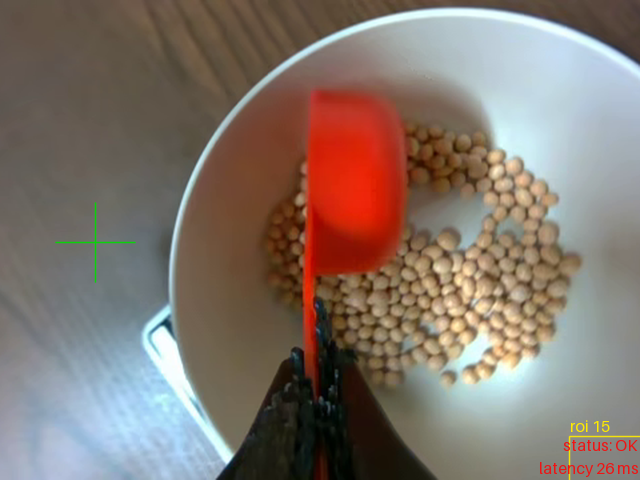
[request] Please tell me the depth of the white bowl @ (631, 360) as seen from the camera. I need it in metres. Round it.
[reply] 0.15 m.
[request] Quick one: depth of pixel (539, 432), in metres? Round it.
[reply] 0.17 m.
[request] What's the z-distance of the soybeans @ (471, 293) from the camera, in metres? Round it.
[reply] 0.18 m.
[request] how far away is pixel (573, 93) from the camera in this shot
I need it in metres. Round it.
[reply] 0.13 m.
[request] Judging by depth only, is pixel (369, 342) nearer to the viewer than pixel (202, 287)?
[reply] No.
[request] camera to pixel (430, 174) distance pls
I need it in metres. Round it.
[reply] 0.18 m.
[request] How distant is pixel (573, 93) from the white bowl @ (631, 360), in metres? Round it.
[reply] 0.09 m.
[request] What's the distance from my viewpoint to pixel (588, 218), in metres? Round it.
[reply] 0.16 m.
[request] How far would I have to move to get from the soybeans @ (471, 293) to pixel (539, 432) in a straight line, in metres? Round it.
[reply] 0.06 m.
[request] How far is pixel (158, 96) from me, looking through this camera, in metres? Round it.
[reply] 0.25 m.
